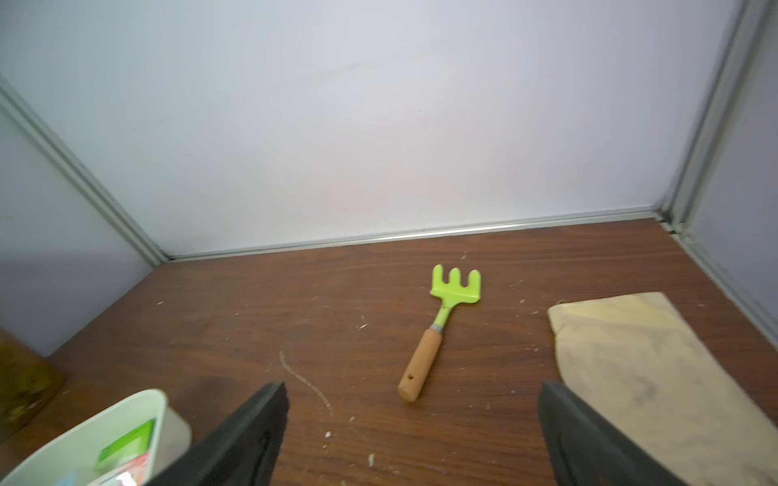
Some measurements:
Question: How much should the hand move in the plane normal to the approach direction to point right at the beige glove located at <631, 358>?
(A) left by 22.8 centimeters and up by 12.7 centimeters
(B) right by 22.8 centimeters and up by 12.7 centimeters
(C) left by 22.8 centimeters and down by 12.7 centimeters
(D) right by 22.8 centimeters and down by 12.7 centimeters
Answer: D

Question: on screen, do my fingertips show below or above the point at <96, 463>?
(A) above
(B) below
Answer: A

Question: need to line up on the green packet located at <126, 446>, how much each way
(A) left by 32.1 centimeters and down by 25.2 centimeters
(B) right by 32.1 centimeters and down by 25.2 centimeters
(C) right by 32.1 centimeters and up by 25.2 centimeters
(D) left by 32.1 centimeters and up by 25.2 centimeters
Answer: A

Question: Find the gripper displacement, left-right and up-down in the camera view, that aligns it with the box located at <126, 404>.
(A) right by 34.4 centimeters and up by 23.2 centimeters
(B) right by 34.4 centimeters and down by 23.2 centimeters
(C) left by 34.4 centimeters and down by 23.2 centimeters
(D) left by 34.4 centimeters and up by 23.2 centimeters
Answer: C

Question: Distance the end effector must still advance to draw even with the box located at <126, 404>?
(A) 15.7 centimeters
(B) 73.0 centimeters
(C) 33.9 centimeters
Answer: A

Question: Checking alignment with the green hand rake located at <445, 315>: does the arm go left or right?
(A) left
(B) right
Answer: B

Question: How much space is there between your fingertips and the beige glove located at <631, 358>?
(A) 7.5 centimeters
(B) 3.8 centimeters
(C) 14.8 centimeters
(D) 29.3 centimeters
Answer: D

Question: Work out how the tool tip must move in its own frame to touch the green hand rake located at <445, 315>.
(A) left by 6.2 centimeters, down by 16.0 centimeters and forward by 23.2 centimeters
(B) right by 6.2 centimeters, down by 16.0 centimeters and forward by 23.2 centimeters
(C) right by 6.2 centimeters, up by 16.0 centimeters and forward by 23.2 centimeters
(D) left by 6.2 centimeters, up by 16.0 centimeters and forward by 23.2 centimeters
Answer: B

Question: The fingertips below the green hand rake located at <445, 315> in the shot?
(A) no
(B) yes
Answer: B

